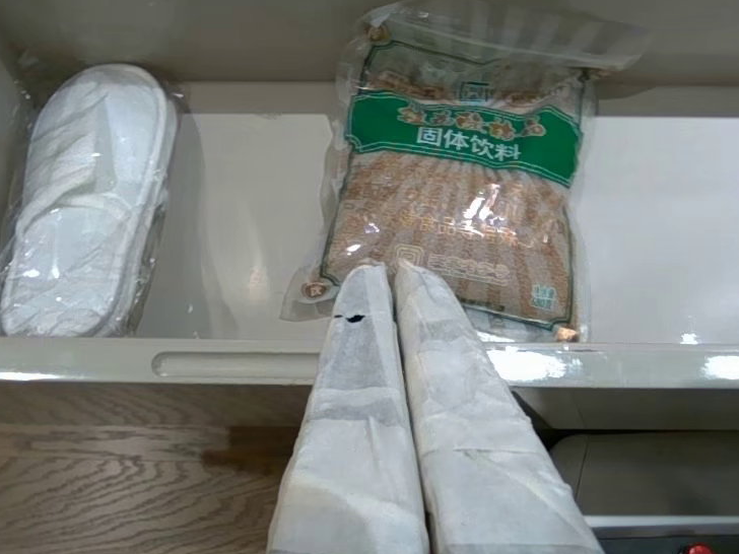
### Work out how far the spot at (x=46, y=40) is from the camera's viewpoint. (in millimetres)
Around 534 millimetres.

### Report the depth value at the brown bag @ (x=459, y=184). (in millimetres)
Around 524 millimetres.

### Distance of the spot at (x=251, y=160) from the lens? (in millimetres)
Around 579 millimetres.

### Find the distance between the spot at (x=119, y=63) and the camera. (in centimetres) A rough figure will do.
Around 57 centimetres.

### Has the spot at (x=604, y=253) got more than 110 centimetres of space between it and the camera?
No.

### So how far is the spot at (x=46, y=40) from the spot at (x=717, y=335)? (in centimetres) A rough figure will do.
Around 59 centimetres.

